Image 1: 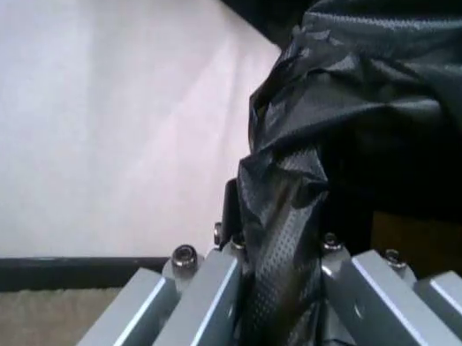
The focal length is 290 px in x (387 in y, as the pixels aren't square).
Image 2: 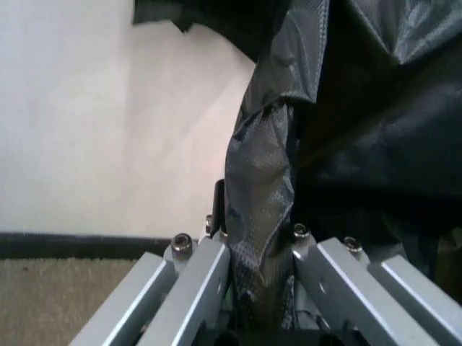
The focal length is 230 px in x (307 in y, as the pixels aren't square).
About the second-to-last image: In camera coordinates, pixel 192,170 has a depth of 44.9 cm.
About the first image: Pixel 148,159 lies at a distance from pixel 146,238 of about 12.5 cm.
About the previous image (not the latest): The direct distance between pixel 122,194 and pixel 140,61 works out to 15.8 cm.
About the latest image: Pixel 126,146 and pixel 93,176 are 7.1 cm apart.
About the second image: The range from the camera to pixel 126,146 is 36.3 cm.
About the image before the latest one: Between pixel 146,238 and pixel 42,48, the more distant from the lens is pixel 146,238.
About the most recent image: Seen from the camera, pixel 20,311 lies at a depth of 37.7 cm.
